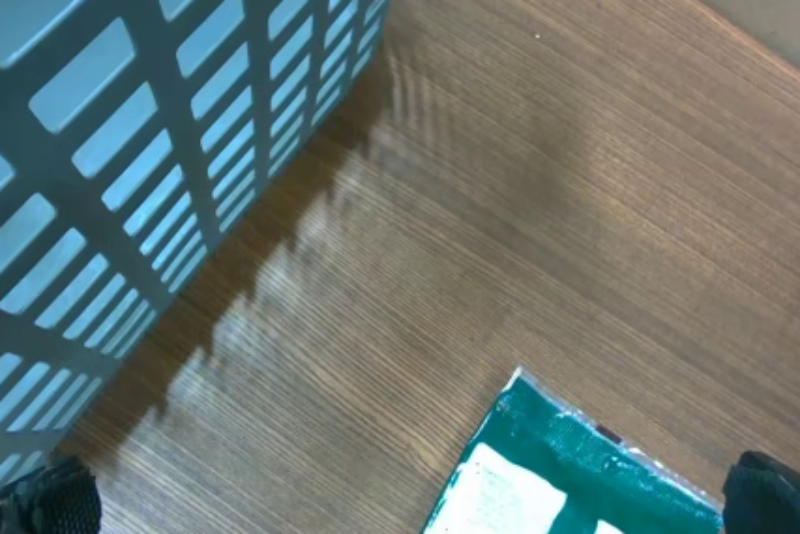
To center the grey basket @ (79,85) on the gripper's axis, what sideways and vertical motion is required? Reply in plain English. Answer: It's 7.1 centimeters left and 5.2 centimeters up in the gripper's frame.
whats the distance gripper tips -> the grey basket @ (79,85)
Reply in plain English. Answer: 10.7 centimeters away.
